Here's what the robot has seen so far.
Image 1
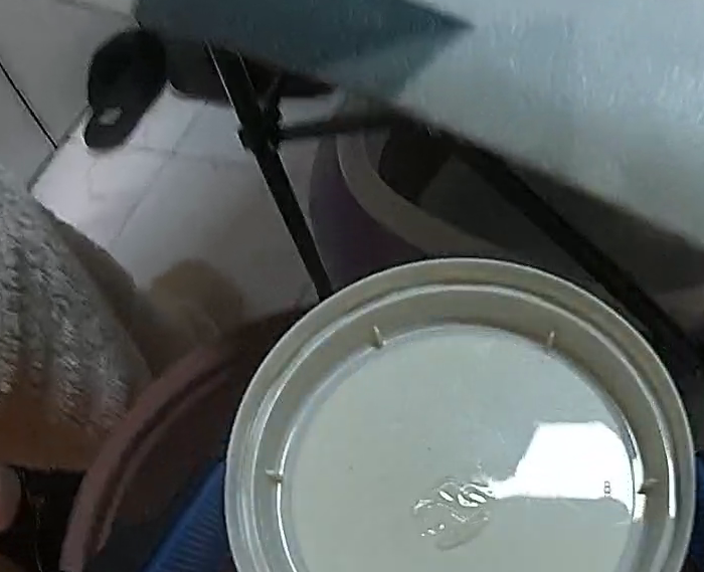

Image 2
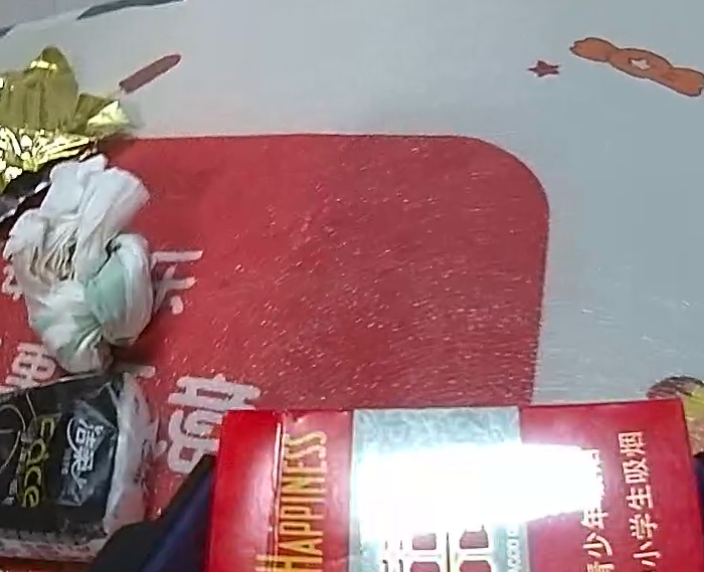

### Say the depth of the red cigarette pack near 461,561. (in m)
0.095 m

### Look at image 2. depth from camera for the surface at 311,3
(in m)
0.317 m

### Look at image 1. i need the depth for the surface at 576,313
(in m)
0.119 m

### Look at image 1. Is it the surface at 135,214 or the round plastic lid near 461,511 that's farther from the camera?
the surface at 135,214

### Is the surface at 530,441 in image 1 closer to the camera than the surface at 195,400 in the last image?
yes

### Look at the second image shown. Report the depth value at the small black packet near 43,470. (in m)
0.140 m

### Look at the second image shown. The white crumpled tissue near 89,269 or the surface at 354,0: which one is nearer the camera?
the white crumpled tissue near 89,269

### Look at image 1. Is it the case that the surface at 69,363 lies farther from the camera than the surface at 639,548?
yes

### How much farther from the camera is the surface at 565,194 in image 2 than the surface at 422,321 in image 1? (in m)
0.055 m

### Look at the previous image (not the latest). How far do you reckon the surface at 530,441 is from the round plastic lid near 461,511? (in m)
0.019 m

